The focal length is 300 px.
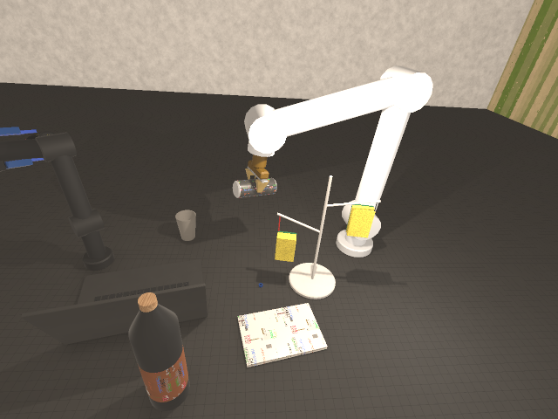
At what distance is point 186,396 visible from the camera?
2.221ft

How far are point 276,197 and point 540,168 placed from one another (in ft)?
6.066

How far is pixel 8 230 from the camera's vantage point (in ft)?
3.653

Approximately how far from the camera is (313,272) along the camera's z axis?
97.6 cm

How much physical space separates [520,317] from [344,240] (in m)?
0.586

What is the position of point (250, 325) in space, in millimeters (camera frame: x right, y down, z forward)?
(-79, 322, 836)

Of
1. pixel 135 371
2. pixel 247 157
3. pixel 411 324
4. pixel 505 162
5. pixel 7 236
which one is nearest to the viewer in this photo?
pixel 135 371

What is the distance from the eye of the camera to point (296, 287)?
0.958m

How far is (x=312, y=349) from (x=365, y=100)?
0.681m

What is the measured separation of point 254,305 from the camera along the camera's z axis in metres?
0.904

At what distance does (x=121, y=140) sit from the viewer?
6.237ft

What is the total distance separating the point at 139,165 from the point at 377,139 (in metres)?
1.267

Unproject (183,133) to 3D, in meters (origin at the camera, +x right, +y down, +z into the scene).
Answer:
(-0.657, -0.519, 2.067)

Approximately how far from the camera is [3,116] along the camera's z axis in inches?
82.99

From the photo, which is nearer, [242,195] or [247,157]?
[242,195]

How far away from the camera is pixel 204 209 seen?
131.8 centimetres
